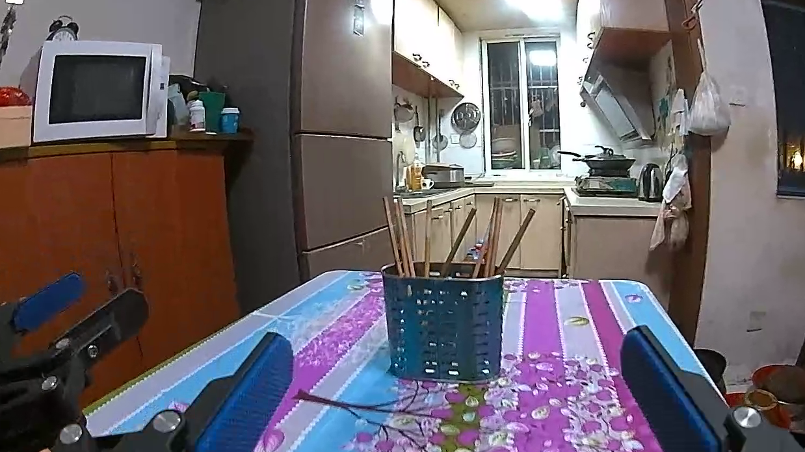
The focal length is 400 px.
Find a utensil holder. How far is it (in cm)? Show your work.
Pixel: (442, 324)
Endpoints: (386, 322), (501, 327)
Size in pixels = sqrt((501 - 386)^2 + (327 - 322)^2) = 115 px
Actual size ≈ 14.2 cm
Depth = focal length * actual size / size in pixels = 400 * 14.2 / 115 = 49.4 cm
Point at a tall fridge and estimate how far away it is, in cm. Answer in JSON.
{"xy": [294, 34], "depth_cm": 103.6}
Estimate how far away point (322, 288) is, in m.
0.851
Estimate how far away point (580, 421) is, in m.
0.378
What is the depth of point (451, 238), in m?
2.712
